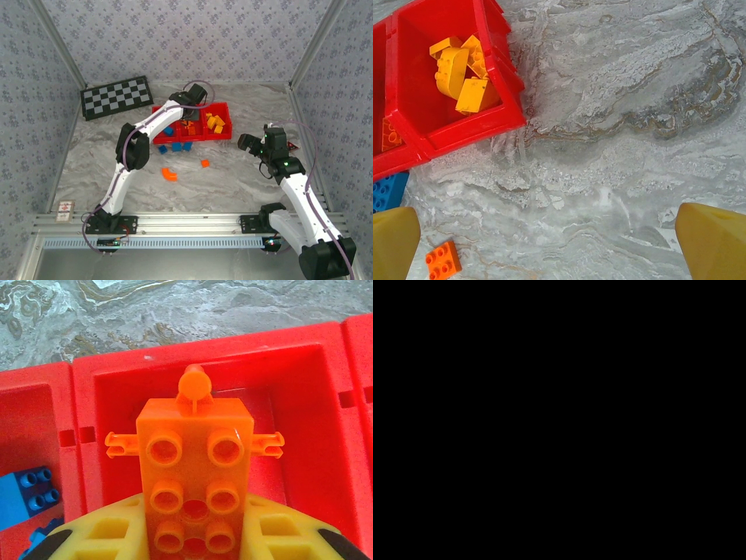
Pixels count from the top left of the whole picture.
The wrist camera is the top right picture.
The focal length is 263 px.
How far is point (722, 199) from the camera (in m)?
0.207
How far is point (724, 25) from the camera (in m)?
0.248
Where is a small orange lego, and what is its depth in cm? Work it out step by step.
Position in the image: (443, 261)
Endpoints: (427, 265), (458, 257)
Span in pixels = sqrt((458 - 427)^2 + (265 - 257)^2) = 32 px
Physical span: about 3.5 cm
Distance from the camera = focal length * physical span / span in pixels = 263 * 3.5 / 32 = 28.8 cm
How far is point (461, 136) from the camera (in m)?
0.271
